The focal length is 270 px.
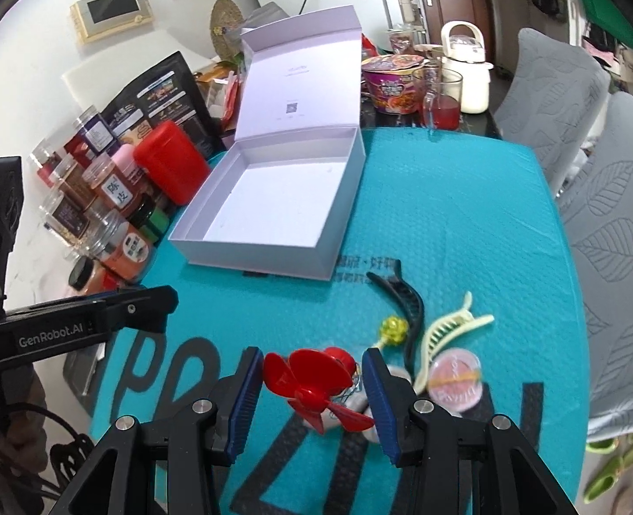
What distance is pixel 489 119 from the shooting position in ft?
1.352

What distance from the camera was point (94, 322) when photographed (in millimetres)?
83

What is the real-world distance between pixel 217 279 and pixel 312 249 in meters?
0.156

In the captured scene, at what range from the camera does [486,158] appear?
1.058 feet

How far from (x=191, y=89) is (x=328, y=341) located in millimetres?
515

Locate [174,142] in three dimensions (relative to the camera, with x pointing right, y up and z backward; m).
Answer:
(-0.244, 0.205, -0.394)

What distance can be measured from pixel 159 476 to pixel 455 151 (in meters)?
0.584

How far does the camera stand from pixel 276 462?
0.191 m

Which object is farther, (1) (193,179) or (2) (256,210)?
(1) (193,179)

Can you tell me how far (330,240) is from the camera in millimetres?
281

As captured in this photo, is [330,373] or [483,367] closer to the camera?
[330,373]

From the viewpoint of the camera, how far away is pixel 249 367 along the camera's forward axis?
0.092 m

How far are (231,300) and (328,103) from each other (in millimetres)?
318

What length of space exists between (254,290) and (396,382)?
0.817 ft

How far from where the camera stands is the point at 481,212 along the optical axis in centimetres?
28.2

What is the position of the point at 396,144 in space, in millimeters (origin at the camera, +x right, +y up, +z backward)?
(125, 181, -390)

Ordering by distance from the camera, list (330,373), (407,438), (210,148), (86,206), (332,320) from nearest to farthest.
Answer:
(407,438) < (330,373) < (332,320) < (86,206) < (210,148)

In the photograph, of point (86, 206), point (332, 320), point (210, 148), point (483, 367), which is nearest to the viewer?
point (483, 367)

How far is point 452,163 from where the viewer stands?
33.6 centimetres

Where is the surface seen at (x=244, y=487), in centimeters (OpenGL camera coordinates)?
(-6.7, -21.2, -17.9)

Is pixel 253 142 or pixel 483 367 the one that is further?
pixel 253 142

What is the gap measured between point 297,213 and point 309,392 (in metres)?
0.285

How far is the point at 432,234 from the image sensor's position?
287 millimetres
